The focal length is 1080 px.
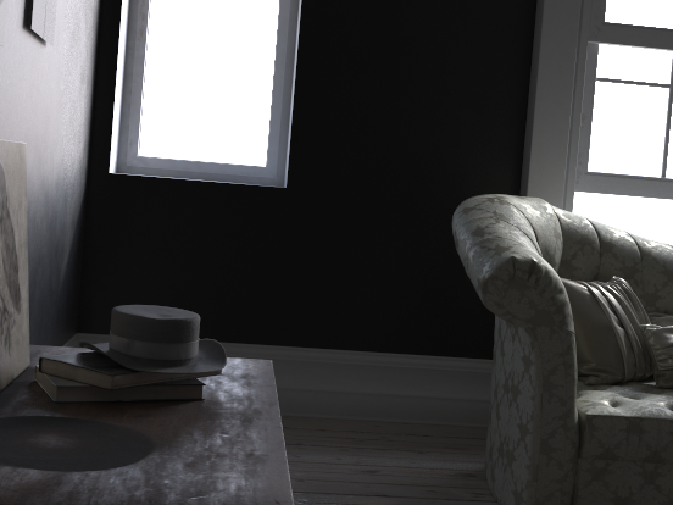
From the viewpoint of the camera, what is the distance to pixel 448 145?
5193 mm

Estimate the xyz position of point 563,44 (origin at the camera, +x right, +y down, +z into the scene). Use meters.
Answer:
(1.08, -0.98, 5.06)

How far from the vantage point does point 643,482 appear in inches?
144

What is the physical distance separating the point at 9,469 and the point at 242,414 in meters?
0.51

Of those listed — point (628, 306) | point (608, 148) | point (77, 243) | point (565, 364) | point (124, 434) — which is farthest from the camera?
point (608, 148)

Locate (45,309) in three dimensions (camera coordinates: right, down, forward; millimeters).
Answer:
(-1117, 217, 4208)

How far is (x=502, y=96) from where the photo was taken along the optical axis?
205 inches

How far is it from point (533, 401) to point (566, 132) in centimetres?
186

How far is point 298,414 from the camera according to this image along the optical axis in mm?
5182

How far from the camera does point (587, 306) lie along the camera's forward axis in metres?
4.17

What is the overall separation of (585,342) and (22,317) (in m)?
2.56

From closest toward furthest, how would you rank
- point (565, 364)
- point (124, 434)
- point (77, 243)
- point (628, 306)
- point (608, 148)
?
point (124, 434) < point (565, 364) < point (628, 306) < point (77, 243) < point (608, 148)

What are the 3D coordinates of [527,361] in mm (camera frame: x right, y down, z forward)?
(655, 374, 3701)

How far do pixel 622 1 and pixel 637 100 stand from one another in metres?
0.48

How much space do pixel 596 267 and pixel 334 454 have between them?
135 cm

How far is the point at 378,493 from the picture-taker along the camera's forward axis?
401 cm

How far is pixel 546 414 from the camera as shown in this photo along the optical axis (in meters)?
3.61

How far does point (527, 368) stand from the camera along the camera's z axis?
3.70 meters

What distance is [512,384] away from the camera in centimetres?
386

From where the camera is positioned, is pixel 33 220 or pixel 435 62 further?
pixel 435 62

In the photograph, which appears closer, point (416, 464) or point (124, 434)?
point (124, 434)

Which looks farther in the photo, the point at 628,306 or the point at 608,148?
the point at 608,148

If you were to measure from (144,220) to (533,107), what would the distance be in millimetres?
1912
